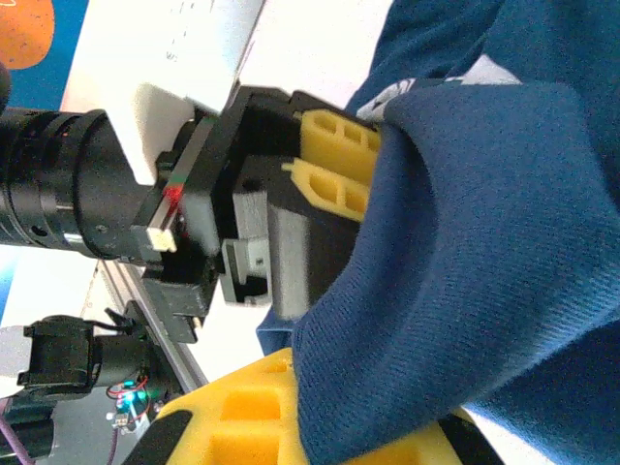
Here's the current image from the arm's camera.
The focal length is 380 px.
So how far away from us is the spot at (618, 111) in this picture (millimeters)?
154
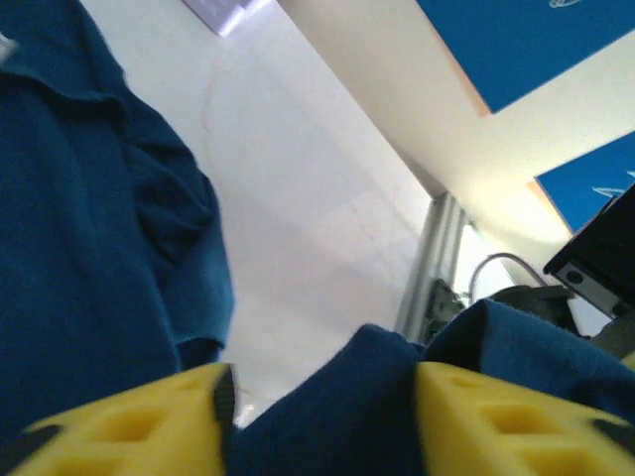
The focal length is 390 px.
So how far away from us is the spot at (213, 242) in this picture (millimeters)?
279
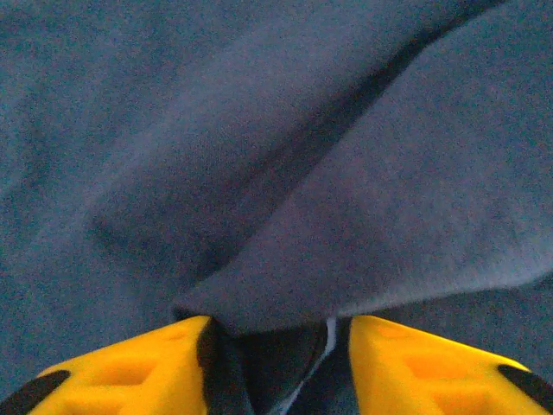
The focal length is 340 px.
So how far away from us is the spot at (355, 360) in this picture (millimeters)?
85
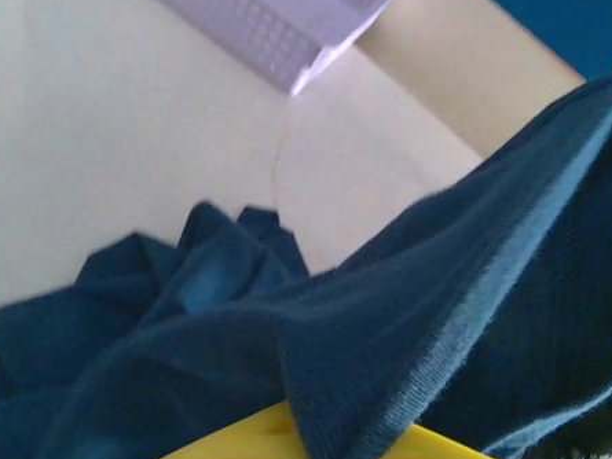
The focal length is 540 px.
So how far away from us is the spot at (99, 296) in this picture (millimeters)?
350
